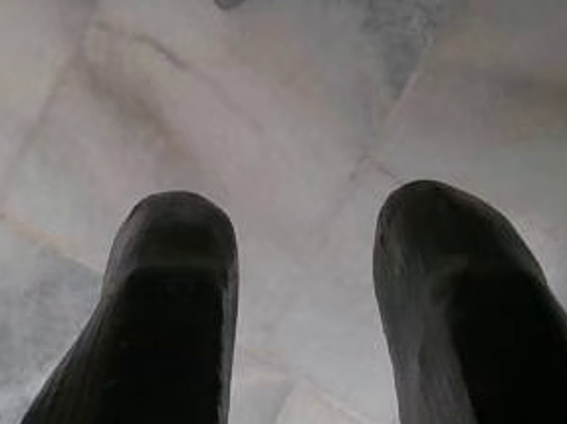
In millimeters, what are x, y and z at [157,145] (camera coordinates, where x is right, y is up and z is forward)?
(-108, 57, 683)

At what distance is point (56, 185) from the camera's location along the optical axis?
27.32 inches

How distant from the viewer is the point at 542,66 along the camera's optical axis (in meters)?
0.643

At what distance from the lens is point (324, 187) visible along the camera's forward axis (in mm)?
664

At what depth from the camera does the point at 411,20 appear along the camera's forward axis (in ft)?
2.157

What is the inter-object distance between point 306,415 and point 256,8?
0.339 meters

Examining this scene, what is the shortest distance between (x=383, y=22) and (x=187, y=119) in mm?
182

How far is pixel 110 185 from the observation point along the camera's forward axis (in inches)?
27.05

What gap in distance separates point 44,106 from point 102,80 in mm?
57

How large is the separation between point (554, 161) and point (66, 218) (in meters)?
0.406

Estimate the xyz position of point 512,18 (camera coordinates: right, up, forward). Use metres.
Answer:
(0.182, 0.155, 0.647)

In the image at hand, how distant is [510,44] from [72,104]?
0.370 meters

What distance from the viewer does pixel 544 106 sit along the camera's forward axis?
642 mm

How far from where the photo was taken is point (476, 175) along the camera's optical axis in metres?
0.648

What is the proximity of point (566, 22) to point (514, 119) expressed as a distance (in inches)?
3.41

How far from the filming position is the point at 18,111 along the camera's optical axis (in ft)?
2.296

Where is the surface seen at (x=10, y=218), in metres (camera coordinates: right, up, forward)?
(-0.240, -0.006, 0.699)

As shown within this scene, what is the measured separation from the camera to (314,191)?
0.665 m
